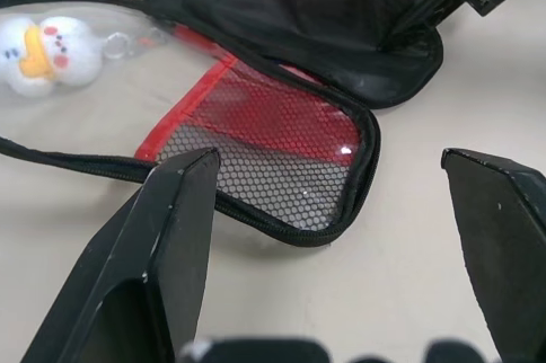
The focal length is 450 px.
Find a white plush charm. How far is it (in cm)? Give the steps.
Pixel: (32, 58)
Endpoints: (43, 19), (43, 95)
Size in pixels = 95 - 19 = 76 px
Real size ≈ 4.9 cm
Depth = focal length * real size / size in pixels = 450 * 4.9 / 76 = 29.0 cm
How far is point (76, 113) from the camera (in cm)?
27.9
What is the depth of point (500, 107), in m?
0.30
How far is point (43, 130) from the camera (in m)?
0.27
